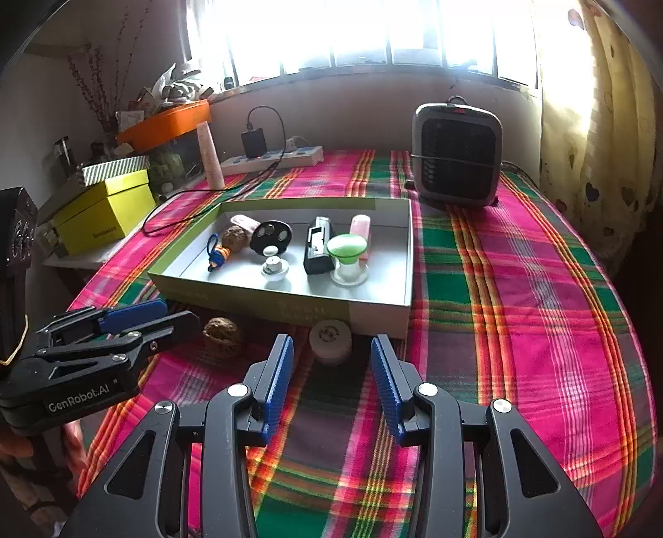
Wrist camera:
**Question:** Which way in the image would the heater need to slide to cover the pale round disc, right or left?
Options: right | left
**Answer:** left

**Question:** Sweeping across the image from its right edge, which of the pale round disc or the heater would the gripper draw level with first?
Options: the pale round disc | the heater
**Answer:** the heater

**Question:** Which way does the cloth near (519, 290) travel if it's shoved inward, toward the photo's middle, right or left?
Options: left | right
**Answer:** left

